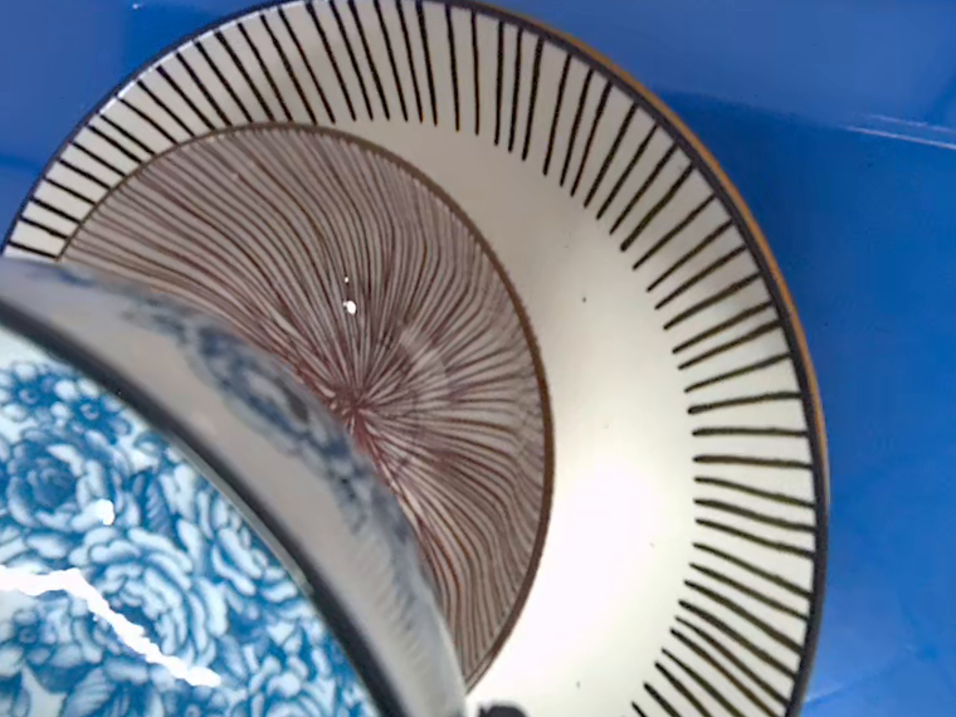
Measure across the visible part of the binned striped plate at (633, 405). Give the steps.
Real size ~ 17.9 cm
Opposite edges: (206, 29), (795, 712)
Apparent size = sqrt((795 - 206)**2 + (712 - 29)**2) = 902 px
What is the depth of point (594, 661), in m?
0.188
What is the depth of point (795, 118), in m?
0.210
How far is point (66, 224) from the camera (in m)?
0.212
